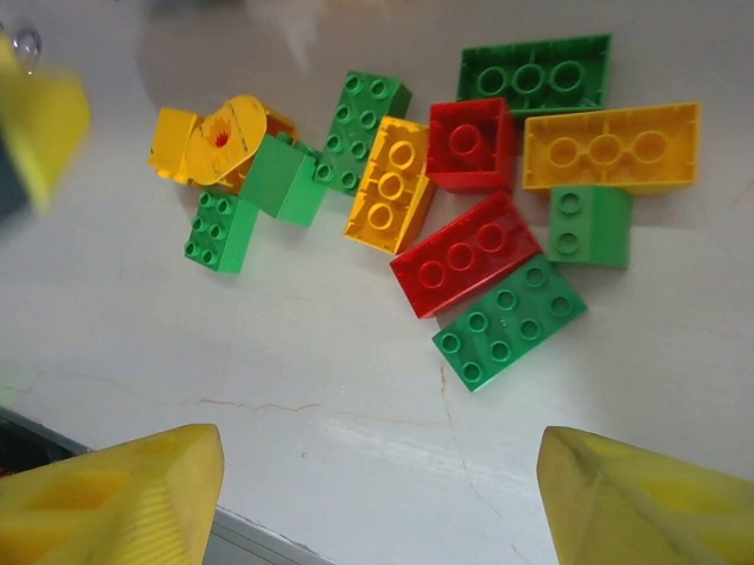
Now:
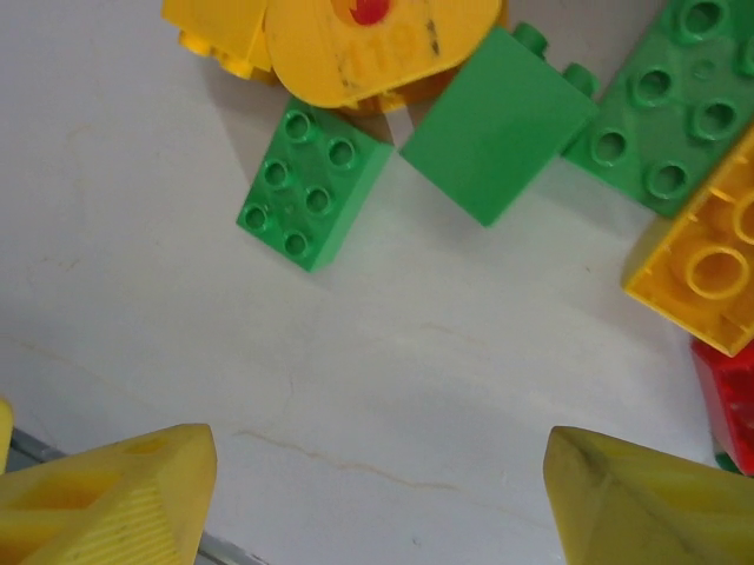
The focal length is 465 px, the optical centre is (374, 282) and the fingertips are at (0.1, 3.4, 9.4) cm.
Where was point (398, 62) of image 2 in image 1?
[234, 158]
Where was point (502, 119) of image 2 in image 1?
[273, 170]
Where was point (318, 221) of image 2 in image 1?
[217, 242]
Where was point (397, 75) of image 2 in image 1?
[234, 163]
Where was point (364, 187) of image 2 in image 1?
[243, 224]
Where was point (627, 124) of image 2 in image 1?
[332, 160]
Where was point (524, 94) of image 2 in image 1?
[279, 158]
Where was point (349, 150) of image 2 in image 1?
[227, 204]
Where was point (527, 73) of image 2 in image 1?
[281, 150]
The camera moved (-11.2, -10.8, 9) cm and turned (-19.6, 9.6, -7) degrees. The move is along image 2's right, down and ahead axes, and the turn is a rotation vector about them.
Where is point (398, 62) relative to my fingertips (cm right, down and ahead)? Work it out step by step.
Match in image 1: (234, 158)
Lens distortion: small
With the camera's turn undone = (234, 158) rotated by (19.6, -9.6, 7) degrees = (139, -84)
Parallax in x = 139 − 398 = -259 px
Pixels from centre = 139 − 374 = -235 px
Depth = (focal length × move right − pixels from centre × move ahead) / parallax = (465 × (-11.2) − (-235) × 9) / (-259) = (-5208 − (-2115)) / (-259) = -3093 / (-259) = 11.9 cm
Right of the camera = (x − centre x) × depth / focal length = (398 − 374) × 11.9 / 465 = 0.6 cm
Down from the camera = (y − centre y) × depth / focal length = (62 − 282) × 11.9 / 465 = -5.6 cm
Offset = (right, down, depth) − fingertips = (0.6, -5.6, 11.9) − (0.1, 3.4, 9.4) = (0.5, -9.0, 2.5) cm
Would the fingertips close on that exact spot? no
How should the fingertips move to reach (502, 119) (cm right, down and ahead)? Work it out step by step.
Match in image 1: (273, 170)
Lens distortion: small
With the camera's turn undone = (273, 170) rotated by (19.6, -9.6, 7) degrees = (191, -55)
Parallax in x = 191 − 502 = -311 px
Pixels from centre = 191 − 374 = -183 px
Depth = (focal length × move right − pixels from centre × move ahead) / parallax = (465 × (-11.2) − (-183) × 9) / (-311) = (-5208 − (-1647)) / (-311) = -3561 / (-311) = 11.5 cm
Right of the camera = (x − centre x) × depth / focal length = (502 − 374) × 11.5 / 465 = 3.2 cm
Down from the camera = (y − centre y) × depth / focal length = (119 − 282) × 11.5 / 465 = -4.0 cm
Offset = (right, down, depth) − fingertips = (3.2, -4.0, 11.5) − (0.1, 3.4, 9.4) = (3.1, -7.4, 2.1) cm
Would the fingertips close on that exact spot? no
